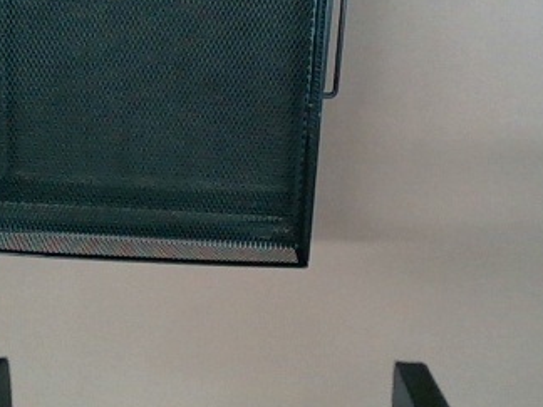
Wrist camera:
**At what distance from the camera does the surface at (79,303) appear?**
The depth is 57.9 centimetres.

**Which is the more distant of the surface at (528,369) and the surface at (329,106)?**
The surface at (528,369) is further.

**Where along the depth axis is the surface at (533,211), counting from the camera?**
I'd estimate 56.9 centimetres.

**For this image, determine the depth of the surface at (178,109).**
It's 52.0 centimetres away.

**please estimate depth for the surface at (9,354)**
Roughly 59.1 centimetres from the viewpoint.

